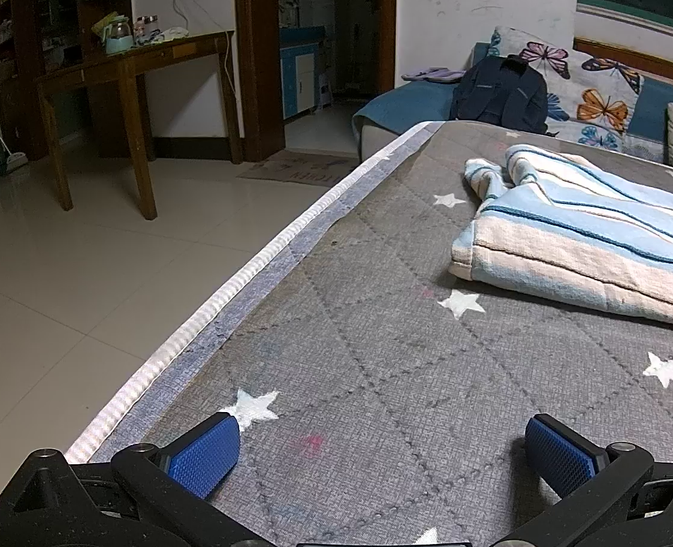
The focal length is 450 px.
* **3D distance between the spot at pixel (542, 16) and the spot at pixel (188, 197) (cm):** 182.8
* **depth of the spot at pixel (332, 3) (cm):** 334.5
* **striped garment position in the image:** (655, 257)
